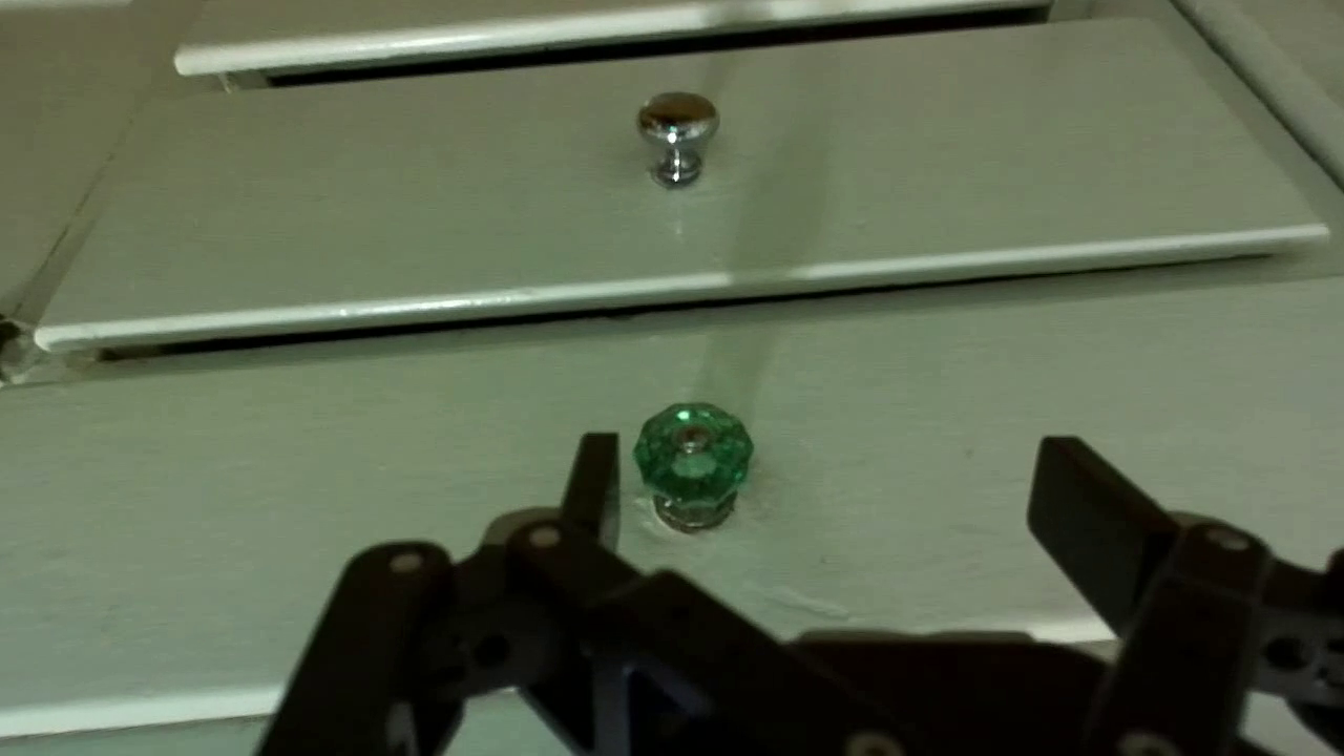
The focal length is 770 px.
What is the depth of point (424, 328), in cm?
26.8
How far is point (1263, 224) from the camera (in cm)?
26.2
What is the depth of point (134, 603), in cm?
20.5
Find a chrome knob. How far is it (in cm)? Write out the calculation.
Location: (677, 138)
Opposite edges: (668, 92), (696, 177)
Size in the image = sqrt((696 - 668)^2 + (177 - 92)^2) = 89 px
Real size ≈ 3.2 cm
Distance from the camera = focal length * real size / size in the image = 770 * 3.2 / 89 = 27.7 cm
